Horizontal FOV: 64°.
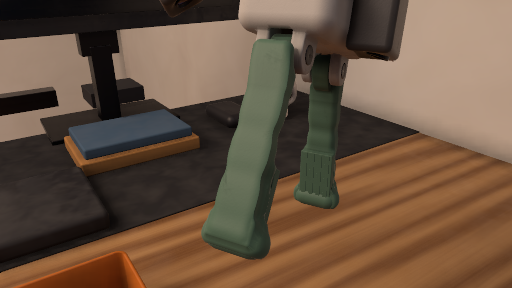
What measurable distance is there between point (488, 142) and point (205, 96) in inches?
46.65

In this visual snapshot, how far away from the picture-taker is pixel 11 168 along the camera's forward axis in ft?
2.40

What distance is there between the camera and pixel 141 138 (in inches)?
28.96

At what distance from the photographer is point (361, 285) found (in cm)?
44.6

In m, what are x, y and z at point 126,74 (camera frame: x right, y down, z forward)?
(-0.850, -0.456, 2.672)

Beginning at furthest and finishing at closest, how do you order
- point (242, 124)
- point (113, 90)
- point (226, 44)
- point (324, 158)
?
1. point (226, 44)
2. point (113, 90)
3. point (324, 158)
4. point (242, 124)

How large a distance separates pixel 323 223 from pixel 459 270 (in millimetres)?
172

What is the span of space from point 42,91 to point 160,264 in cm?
78.0

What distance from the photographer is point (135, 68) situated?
8.115 feet

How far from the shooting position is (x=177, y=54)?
187.3 cm

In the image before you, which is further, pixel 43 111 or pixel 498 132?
pixel 43 111

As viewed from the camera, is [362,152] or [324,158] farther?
[362,152]

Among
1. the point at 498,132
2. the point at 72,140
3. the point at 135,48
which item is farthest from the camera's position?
the point at 135,48

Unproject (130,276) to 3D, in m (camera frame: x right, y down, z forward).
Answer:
(-0.124, 0.131, 0.402)

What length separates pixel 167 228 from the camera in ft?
1.82

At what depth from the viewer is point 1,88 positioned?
7.593ft

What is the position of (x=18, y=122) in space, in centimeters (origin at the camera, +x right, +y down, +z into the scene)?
(-140.9, -12.8, 241.6)

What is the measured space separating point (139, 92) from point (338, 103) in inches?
37.21

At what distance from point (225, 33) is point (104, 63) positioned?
64.3 centimetres

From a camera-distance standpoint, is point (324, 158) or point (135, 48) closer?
point (324, 158)

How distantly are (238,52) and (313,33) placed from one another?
1267 mm

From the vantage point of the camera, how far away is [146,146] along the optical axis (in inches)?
29.42

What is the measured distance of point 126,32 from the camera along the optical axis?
96.87 inches
